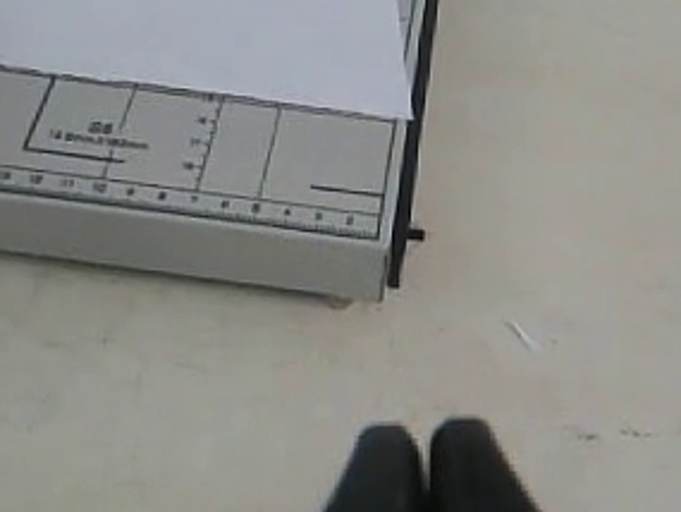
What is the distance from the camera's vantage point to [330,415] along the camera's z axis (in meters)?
0.380

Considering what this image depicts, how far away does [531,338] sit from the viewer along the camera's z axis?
0.397 m

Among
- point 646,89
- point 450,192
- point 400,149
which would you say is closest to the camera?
point 400,149

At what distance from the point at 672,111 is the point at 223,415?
0.214 m

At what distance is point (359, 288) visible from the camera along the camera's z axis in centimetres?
39.0

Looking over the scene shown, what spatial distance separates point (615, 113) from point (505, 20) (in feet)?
0.212

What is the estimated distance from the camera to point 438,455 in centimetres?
10.9

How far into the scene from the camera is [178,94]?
0.408 meters

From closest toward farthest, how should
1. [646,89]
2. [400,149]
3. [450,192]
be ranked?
[400,149] < [450,192] < [646,89]

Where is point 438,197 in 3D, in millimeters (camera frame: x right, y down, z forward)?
(36, -22, 431)

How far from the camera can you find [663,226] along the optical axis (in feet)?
1.392

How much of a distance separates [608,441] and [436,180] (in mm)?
117

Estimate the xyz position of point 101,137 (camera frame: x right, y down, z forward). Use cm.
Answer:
(-7.9, -3.9, 39.5)

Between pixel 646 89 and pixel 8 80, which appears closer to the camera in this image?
pixel 8 80

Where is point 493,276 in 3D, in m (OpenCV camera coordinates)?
(0.054, 0.007, 0.411)

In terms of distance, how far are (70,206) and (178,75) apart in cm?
6.3

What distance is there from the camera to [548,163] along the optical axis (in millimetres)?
440

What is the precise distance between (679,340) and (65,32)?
0.787ft

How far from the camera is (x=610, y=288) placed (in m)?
0.408

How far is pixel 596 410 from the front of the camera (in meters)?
0.382

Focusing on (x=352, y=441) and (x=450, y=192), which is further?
(x=450, y=192)

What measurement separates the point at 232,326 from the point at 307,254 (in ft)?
0.127

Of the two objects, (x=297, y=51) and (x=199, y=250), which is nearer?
(x=199, y=250)
